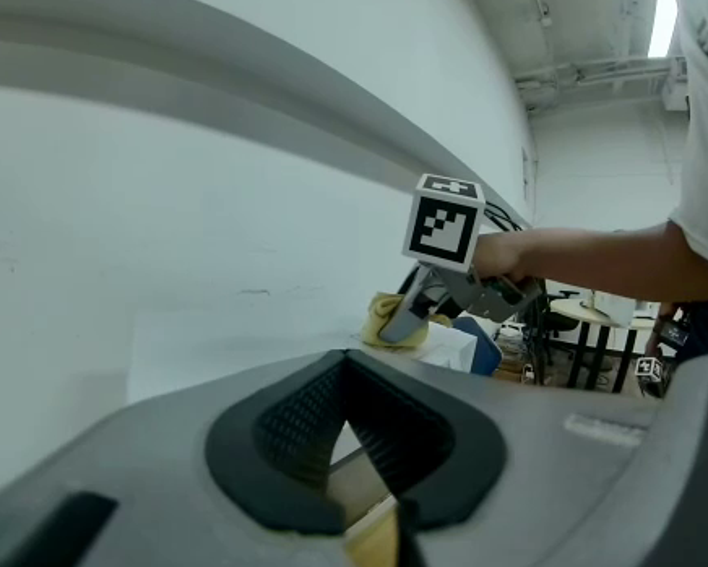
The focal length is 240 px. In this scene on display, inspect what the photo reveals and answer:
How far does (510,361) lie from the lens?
182.6cm

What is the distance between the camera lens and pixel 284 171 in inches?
20.86

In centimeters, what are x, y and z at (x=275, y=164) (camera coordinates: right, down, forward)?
(-18.5, -27.4, 50.9)

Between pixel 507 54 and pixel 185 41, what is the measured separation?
106.82 inches

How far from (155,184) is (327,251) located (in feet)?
1.46

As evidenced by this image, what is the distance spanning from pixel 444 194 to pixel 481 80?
1474 millimetres

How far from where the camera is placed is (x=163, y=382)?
18.7 centimetres

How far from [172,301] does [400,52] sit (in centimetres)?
89.4

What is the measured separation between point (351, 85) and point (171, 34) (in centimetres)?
40.4

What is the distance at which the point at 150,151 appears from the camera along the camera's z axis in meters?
0.33

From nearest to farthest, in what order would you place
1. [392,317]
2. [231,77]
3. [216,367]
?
[216,367] < [392,317] < [231,77]

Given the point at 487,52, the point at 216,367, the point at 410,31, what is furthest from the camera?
the point at 487,52

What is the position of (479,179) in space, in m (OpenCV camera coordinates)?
(0.628, -0.487, 1.065)

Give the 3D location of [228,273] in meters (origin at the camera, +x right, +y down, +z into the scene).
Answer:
(-0.271, -0.014, 0.493)

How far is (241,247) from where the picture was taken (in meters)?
0.50

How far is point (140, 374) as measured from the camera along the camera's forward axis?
0.601 ft

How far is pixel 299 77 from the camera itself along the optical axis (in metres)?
0.42

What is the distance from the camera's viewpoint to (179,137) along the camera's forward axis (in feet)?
1.16

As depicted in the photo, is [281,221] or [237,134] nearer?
[237,134]

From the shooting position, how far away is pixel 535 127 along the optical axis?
7.617 feet

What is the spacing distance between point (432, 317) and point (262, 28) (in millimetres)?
545

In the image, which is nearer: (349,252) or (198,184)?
(198,184)

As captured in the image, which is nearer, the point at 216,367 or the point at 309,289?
the point at 216,367
